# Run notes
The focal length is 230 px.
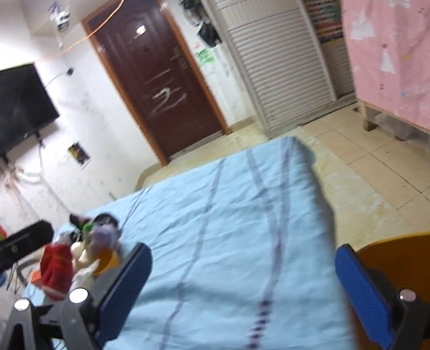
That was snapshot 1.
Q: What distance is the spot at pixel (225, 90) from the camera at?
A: 2.44 m
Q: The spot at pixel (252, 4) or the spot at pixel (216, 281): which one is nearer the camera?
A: The spot at pixel (216, 281)
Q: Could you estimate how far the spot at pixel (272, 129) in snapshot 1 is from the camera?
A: 2.05 m
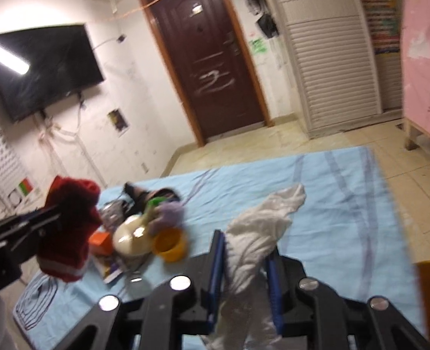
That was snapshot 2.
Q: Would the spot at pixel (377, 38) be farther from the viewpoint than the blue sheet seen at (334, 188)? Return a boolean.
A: True
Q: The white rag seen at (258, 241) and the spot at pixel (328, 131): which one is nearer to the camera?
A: The white rag seen at (258, 241)
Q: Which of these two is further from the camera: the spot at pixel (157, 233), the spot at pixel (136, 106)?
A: The spot at pixel (136, 106)
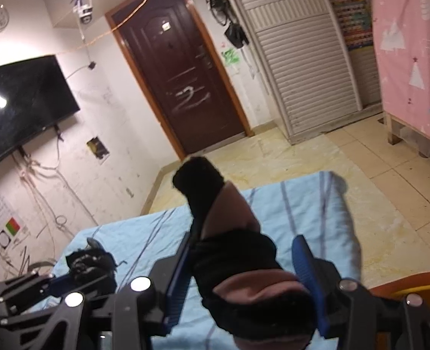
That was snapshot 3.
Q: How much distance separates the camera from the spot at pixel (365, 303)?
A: 0.06 m
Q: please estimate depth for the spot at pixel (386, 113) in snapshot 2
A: 1.70 m
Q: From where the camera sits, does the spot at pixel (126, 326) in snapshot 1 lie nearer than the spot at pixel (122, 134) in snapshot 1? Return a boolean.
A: True
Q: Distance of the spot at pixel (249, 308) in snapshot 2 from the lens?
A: 0.09 m
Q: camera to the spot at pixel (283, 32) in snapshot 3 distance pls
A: 1.55 m
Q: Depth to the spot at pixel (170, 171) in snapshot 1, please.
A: 2.57 m
